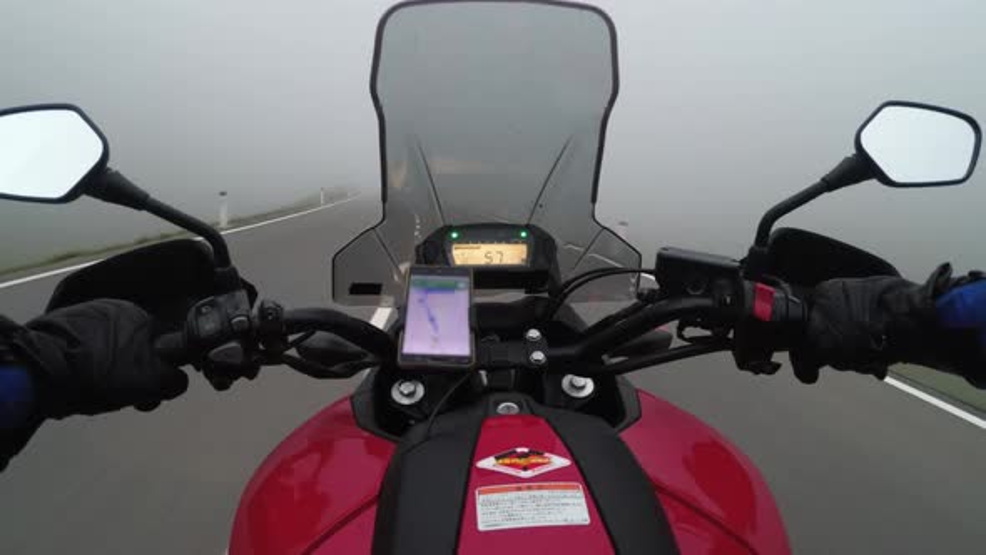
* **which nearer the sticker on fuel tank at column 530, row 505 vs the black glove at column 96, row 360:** sticker on fuel tank
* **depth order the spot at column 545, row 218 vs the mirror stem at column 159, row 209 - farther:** spot at column 545, row 218
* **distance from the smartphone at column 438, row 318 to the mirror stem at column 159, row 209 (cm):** 32.0
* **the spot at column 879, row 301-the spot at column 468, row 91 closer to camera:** spot at column 879, row 301
